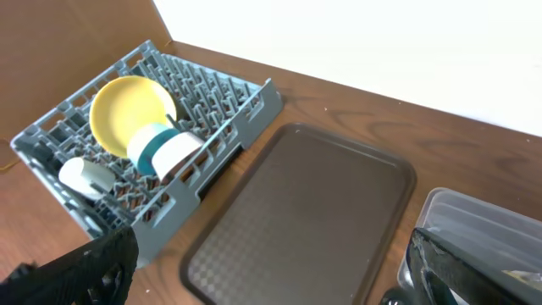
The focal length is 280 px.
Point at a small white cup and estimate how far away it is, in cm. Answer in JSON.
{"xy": [85, 176], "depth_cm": 56.3}
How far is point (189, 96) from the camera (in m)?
0.772
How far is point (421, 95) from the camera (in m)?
0.593
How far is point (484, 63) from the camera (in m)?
0.475
